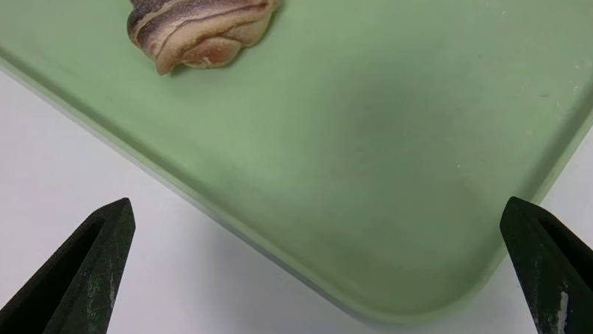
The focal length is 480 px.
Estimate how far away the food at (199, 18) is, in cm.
19.9
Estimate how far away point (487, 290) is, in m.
0.178
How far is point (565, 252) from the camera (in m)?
0.095
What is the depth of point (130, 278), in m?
0.215
